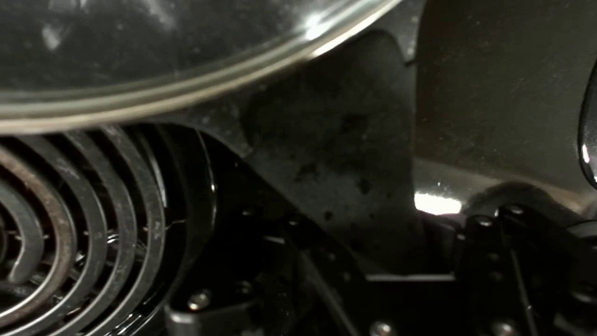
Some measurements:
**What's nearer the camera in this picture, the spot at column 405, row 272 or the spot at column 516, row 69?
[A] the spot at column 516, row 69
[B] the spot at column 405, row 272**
B

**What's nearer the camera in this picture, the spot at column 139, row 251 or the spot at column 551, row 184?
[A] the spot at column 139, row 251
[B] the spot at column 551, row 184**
A

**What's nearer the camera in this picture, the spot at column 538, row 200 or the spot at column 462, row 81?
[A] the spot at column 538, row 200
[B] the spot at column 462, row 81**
B

